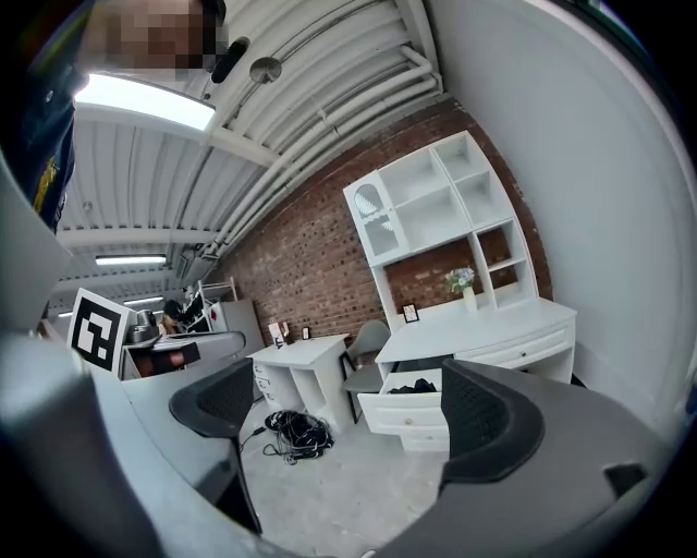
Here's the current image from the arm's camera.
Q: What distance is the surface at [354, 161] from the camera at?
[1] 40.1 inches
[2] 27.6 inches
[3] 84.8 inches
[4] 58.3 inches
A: [4]
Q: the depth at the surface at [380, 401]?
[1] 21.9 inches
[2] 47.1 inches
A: [1]
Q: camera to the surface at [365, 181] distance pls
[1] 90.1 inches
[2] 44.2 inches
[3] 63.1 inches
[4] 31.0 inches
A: [2]
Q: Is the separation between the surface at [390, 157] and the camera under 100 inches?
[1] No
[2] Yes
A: [2]
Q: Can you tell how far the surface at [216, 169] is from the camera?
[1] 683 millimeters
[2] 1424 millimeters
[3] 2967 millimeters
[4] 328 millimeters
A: [2]
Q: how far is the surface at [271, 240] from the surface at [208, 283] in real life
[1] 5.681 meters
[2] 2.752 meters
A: [2]
